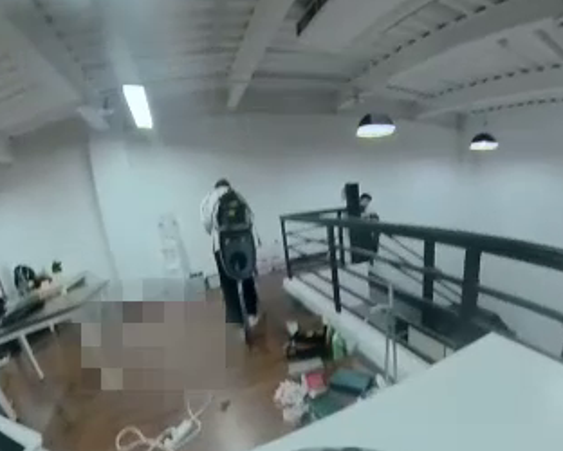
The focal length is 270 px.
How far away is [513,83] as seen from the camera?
3317 millimetres

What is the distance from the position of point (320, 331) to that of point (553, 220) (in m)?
5.237

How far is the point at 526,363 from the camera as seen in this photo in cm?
43.3

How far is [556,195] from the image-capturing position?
3666 mm

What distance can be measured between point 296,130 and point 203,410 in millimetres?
4445

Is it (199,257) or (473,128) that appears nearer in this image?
(199,257)

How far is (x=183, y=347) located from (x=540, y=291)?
5.965 metres

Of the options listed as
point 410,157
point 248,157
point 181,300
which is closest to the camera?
point 181,300

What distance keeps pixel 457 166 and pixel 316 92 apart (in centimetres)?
373.3

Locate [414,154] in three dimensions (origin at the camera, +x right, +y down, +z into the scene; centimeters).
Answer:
(270.8, -164.1, 551.4)

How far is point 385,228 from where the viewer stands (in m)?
1.579

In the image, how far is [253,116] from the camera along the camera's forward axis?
15.409ft

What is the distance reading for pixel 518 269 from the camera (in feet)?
13.571

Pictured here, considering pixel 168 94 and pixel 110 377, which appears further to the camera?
pixel 168 94

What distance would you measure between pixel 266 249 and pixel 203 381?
9.778 feet

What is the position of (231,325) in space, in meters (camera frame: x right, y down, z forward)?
(-0.544, 1.004, 2.729)

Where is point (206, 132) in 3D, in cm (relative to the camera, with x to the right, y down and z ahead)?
(-118.8, -148.1, 451.4)

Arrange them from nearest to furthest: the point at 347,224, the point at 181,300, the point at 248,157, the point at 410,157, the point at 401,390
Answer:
the point at 401,390, the point at 347,224, the point at 181,300, the point at 248,157, the point at 410,157

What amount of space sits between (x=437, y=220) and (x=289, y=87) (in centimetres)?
413.1

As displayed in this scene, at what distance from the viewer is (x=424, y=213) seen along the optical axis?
5.592m

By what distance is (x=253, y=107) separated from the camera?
4.684 m

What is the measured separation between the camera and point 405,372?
4.385ft
